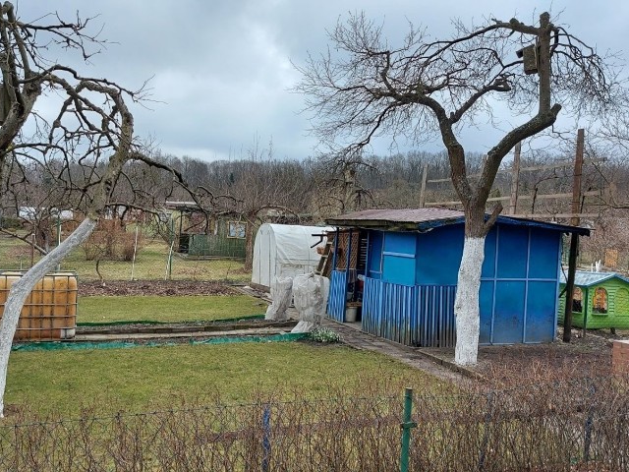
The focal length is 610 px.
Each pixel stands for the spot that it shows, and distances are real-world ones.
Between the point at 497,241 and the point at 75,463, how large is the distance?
34.6 feet

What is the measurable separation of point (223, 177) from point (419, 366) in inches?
1750

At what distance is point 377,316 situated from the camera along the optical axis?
13.3 m

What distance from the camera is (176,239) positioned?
3522cm

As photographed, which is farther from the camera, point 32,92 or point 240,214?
point 240,214

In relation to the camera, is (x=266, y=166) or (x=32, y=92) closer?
(x=32, y=92)

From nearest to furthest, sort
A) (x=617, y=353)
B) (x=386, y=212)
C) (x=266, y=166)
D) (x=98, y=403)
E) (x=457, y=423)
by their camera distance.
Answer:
(x=457, y=423) < (x=98, y=403) < (x=617, y=353) < (x=386, y=212) < (x=266, y=166)

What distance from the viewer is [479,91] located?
35.9 ft

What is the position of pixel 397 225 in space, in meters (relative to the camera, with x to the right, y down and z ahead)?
(1.66, -0.21, 12.32)

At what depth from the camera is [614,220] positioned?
24250 mm

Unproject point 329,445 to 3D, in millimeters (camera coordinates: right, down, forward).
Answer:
(107, 1508, 4367)

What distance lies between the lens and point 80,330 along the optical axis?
1236 centimetres

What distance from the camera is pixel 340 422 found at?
444 cm

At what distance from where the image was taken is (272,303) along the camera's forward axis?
1509 centimetres

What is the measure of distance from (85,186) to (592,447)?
6.39m

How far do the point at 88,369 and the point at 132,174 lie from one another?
3.22 m

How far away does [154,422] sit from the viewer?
4.31 metres

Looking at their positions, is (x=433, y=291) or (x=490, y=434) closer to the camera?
(x=490, y=434)

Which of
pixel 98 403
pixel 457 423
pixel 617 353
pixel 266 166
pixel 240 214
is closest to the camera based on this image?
pixel 457 423

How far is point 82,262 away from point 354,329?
1886cm

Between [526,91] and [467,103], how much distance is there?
6.34 feet

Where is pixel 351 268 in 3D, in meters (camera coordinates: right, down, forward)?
(0.94, 0.85, 15.70)

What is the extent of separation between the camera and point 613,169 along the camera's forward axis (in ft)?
54.3
